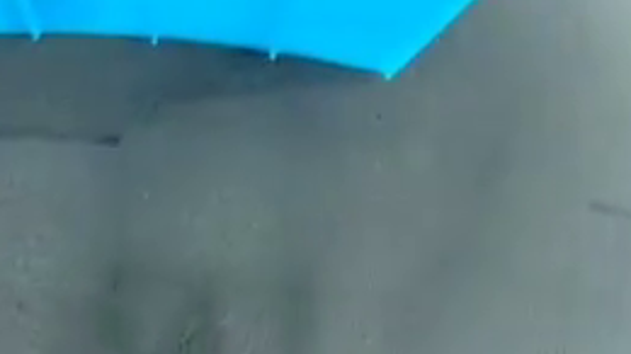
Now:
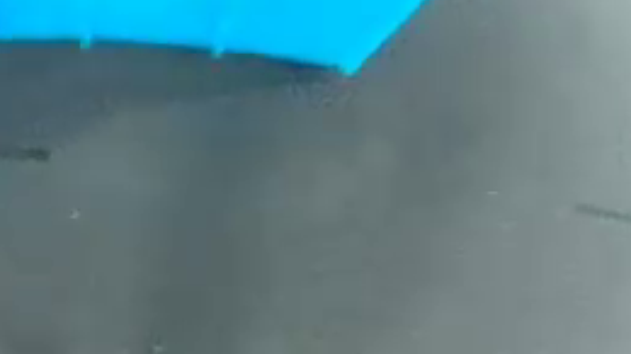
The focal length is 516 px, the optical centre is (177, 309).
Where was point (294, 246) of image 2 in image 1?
[339, 234]
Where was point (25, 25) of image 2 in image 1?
[91, 22]
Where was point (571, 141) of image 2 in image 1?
[586, 148]
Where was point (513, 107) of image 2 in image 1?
[533, 115]
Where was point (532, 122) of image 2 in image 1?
[551, 129]
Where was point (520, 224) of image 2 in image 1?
[541, 222]
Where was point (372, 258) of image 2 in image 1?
[409, 248]
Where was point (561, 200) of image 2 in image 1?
[578, 201]
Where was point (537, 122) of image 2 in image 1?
[555, 129]
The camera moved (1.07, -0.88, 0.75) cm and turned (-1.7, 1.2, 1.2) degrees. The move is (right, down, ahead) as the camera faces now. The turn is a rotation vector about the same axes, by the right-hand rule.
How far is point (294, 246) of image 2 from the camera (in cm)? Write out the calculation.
In image 1: (339, 234)
Lens distortion: too large to triangulate
Estimated depth ≈ 12.1 cm
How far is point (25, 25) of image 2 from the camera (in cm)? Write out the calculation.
In image 1: (91, 22)
Lens distortion: too large to triangulate
Estimated depth ≈ 10.9 cm
